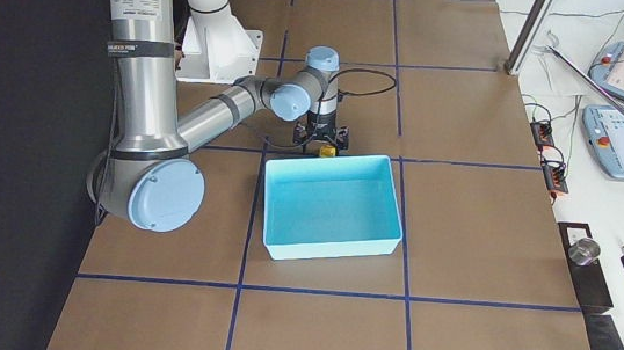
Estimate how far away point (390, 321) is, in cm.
97.7
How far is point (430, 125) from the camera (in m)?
1.311
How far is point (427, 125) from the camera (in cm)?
131.3
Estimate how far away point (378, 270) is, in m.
1.046
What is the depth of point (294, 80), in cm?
92.7
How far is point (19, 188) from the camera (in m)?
0.944
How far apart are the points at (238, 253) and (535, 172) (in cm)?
85.1
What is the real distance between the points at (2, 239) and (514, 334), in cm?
113.5
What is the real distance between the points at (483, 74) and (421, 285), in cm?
79.0
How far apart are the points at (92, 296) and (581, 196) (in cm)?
137.5
